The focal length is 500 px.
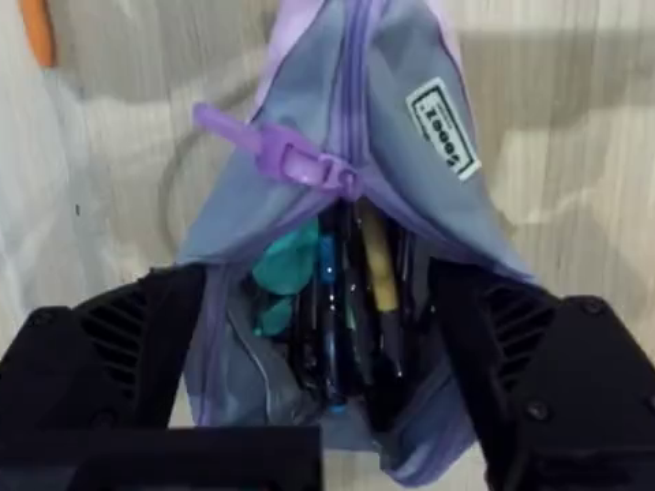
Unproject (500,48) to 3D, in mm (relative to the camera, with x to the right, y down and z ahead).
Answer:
(76, -87, 221)

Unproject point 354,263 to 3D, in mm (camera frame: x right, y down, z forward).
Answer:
(12, 8, 226)

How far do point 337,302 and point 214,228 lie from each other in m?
0.072

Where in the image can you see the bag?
(335, 246)

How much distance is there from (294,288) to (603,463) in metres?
0.151

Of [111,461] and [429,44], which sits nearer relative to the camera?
[111,461]

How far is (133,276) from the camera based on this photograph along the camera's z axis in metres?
0.288

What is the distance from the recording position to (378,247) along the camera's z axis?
0.222 meters

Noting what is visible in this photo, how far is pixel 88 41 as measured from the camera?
0.803 feet

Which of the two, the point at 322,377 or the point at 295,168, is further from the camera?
the point at 322,377

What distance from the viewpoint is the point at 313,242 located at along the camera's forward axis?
22.8 centimetres

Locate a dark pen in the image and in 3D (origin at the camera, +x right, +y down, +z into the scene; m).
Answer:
(325, 319), at (-0.001, 0.035, 0.237)

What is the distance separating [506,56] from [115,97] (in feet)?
0.626

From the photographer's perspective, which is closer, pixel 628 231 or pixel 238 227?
pixel 238 227

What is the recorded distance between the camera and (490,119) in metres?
0.231

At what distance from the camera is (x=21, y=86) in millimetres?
257

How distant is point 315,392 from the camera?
0.249 metres

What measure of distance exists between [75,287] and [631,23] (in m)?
0.314

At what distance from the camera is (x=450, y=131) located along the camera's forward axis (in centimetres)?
20.7
